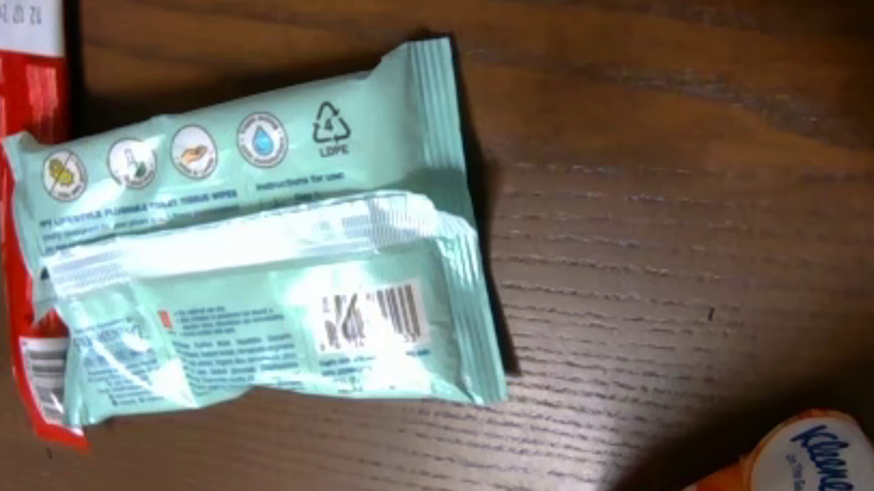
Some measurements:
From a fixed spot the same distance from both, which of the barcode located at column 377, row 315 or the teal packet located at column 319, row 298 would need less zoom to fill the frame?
the teal packet

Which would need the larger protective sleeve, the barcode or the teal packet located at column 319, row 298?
the teal packet

